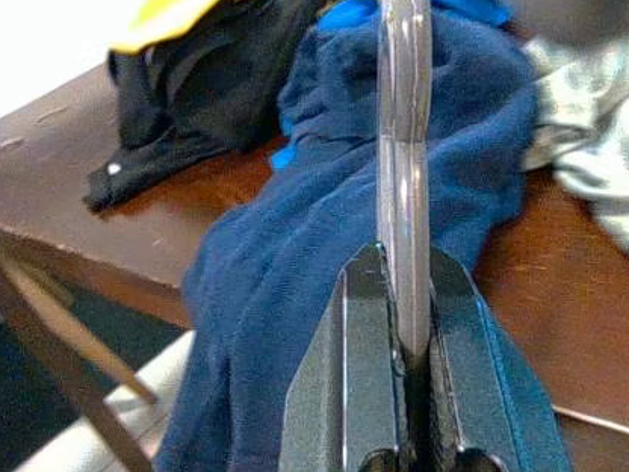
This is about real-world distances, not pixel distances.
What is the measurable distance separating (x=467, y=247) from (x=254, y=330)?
3.62 inches

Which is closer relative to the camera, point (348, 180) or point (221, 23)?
point (348, 180)

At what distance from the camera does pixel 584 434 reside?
0.20m

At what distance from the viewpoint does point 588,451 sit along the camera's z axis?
0.662 feet

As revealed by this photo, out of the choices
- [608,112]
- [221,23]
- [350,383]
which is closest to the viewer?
[350,383]

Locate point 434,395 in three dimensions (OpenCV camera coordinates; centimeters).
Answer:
(1.4, 1.9, 7.6)

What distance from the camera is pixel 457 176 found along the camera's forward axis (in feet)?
0.86

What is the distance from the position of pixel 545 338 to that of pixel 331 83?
183mm

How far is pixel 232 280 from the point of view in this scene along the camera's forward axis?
0.27 m

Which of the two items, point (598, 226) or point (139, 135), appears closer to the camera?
point (598, 226)

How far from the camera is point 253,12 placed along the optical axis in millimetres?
463

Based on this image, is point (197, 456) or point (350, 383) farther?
point (197, 456)

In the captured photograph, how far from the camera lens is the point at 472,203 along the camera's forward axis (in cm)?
26.2

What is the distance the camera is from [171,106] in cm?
46.7

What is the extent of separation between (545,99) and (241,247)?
165 millimetres

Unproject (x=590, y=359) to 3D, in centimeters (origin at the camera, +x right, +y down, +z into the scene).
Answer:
(9.3, 4.1, 21.1)

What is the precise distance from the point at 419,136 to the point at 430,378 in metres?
0.03

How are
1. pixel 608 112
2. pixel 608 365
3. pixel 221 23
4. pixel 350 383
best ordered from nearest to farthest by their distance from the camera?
pixel 350 383 < pixel 608 365 < pixel 608 112 < pixel 221 23

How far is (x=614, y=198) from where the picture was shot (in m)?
0.25

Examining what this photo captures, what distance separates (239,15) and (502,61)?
0.771ft

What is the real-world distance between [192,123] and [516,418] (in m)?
0.43

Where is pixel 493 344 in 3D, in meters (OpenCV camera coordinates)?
(0.023, 0.014, 0.080)

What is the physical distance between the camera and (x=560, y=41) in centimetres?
7.4
